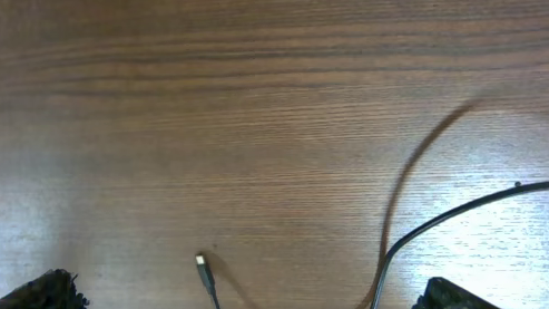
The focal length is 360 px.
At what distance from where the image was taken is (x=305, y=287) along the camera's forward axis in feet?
0.94

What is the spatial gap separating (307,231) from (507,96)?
0.514 ft

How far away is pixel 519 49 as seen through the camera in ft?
0.74

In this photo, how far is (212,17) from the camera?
22.5 centimetres

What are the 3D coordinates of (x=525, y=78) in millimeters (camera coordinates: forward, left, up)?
(230, -153, 46)

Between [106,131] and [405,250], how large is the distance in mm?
235

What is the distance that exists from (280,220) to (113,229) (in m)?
0.13

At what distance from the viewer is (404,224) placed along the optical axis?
266mm

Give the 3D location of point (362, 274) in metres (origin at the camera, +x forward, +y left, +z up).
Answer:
(0.282, -0.067, -0.093)

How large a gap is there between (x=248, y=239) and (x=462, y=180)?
157mm

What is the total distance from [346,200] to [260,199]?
0.204ft

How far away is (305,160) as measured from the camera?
0.829 ft

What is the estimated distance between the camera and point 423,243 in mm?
270

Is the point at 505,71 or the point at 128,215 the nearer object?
the point at 505,71

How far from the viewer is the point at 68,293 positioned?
8.6cm

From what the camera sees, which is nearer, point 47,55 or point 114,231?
point 47,55

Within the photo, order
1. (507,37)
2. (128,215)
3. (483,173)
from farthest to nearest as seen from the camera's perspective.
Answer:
(128,215) > (483,173) > (507,37)

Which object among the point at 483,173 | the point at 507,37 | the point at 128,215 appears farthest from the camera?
the point at 128,215

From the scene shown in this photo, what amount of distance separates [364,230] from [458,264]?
7.5cm

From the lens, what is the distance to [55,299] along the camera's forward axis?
0.08 meters

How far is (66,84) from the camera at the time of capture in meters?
0.24

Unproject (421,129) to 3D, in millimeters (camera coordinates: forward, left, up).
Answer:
(243, -96, 16)
